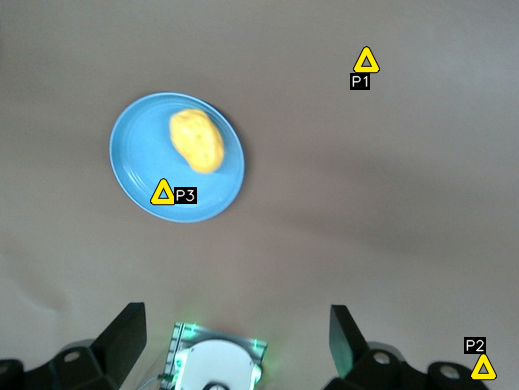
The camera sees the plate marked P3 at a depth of 50 centimetres.
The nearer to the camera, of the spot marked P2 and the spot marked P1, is the spot marked P1.
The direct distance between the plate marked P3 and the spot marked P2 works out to 72 centimetres.
